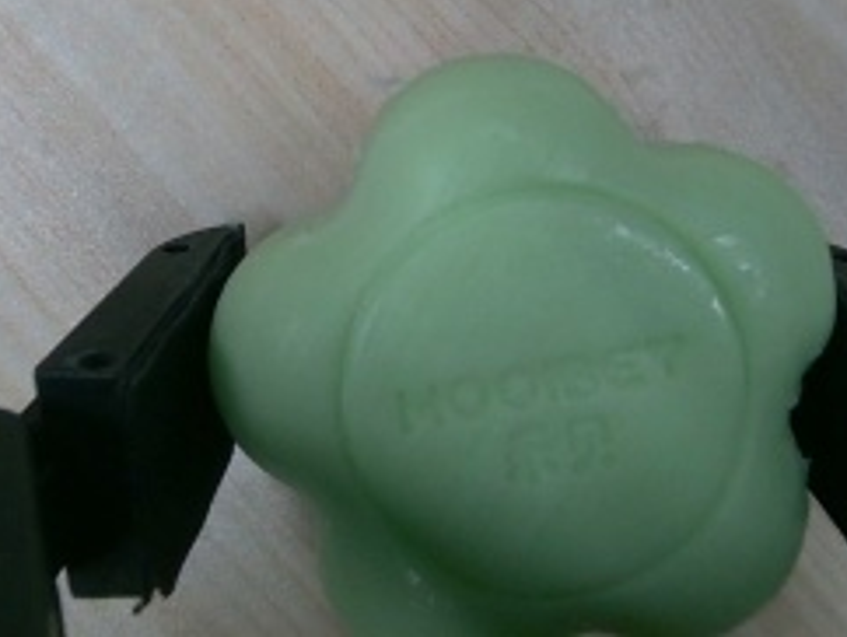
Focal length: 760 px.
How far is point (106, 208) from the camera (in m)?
0.105
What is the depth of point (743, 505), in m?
0.065
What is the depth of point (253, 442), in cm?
7.0
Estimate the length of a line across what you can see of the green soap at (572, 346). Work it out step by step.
True span ≈ 5.5 cm
Edge pixels: (215, 346), (820, 346)
Apparent span = 820 - 215 = 605 px
